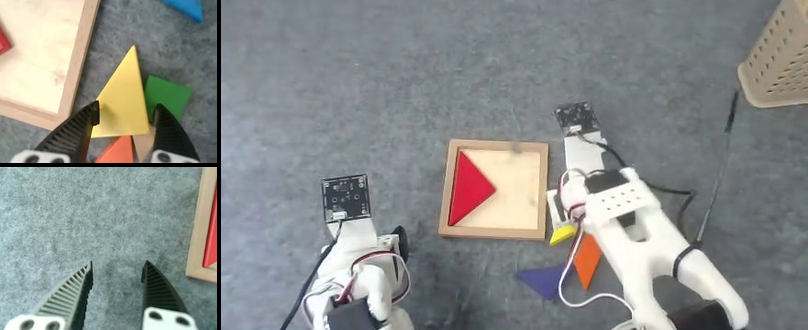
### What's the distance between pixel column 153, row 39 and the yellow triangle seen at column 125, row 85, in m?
0.09

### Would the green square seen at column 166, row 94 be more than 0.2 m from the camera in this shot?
Yes

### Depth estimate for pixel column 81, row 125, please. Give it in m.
0.13

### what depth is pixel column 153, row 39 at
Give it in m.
0.26

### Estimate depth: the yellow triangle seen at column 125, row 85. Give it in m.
0.26

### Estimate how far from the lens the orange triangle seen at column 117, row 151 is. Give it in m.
0.29

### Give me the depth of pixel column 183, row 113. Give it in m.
0.28

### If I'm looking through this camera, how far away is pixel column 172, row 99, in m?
0.26

